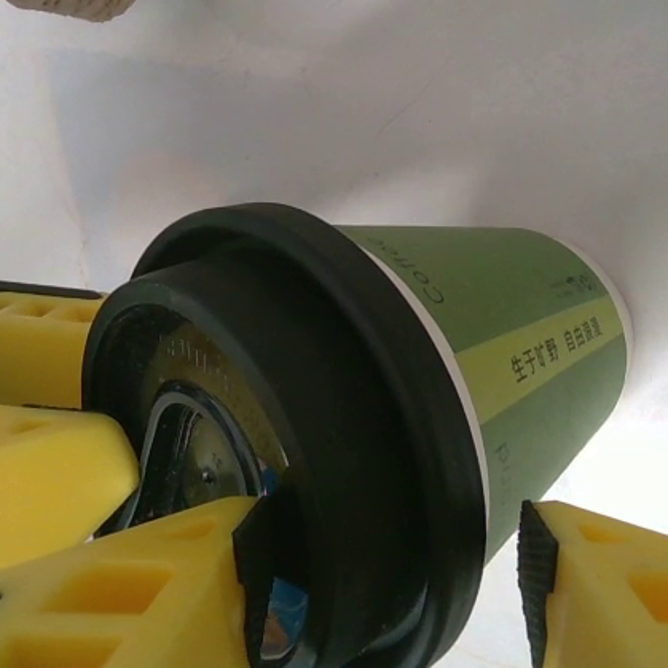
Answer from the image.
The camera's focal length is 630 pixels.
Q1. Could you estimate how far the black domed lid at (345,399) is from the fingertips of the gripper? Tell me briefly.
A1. The black domed lid at (345,399) lies roughly 2.2cm from the fingertips.

